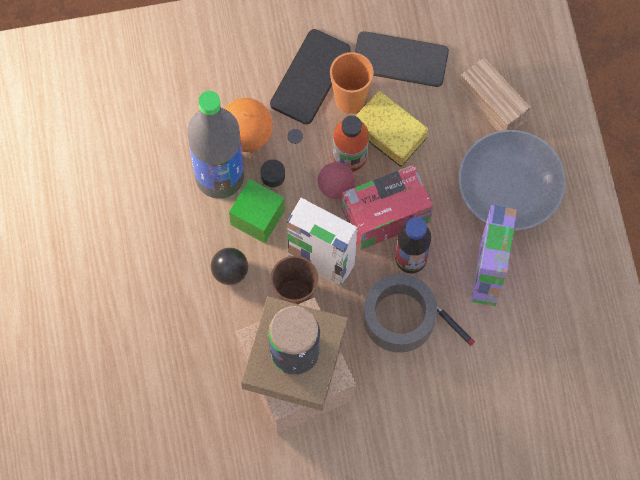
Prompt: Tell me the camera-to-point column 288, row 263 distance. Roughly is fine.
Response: roughly 2.7 m

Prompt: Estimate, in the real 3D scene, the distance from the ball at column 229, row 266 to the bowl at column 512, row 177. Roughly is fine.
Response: roughly 0.5 m

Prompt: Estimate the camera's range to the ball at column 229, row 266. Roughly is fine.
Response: roughly 2.7 m

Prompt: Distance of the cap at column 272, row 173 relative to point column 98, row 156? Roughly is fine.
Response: roughly 0.3 m

